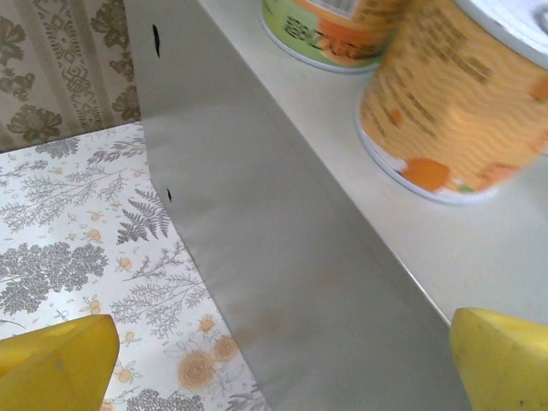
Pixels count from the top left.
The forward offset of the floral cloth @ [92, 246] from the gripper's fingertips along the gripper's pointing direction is 29.9 cm.
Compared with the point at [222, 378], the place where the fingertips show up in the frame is higher.
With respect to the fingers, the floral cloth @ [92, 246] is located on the left.
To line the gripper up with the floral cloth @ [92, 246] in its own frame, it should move 24.6 cm to the left and 16.6 cm down.
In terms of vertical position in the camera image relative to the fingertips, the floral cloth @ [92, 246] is further up.
